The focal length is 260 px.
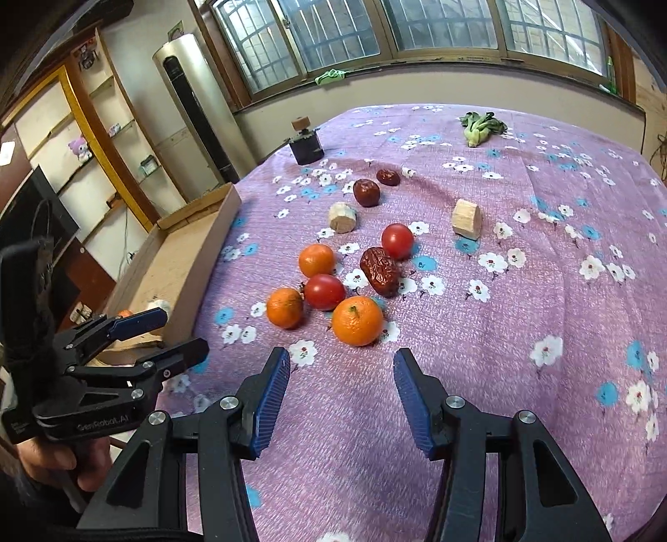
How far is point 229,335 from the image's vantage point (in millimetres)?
228

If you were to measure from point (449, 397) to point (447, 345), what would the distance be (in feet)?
0.311

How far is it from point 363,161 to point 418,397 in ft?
1.160

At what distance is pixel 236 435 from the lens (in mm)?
65

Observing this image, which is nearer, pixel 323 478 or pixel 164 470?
pixel 164 470

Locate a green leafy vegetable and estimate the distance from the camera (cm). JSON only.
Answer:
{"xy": [479, 124], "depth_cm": 34.3}

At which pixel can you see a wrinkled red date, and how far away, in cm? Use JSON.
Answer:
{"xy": [380, 271], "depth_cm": 19.7}

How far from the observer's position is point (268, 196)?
405mm

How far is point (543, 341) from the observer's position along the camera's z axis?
13.3 cm

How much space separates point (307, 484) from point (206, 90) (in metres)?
2.181

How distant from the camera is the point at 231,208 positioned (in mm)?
361

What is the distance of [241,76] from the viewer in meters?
1.480

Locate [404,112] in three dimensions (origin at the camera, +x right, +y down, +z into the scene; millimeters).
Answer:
(165, -448, 535)

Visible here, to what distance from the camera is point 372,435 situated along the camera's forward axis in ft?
0.459

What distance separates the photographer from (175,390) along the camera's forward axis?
0.198m

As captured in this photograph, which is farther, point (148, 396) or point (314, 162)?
point (314, 162)

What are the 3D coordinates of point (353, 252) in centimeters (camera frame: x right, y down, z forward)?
(1.3, -3.5, 25.1)

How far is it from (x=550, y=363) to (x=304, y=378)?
174mm

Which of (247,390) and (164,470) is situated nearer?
(164,470)
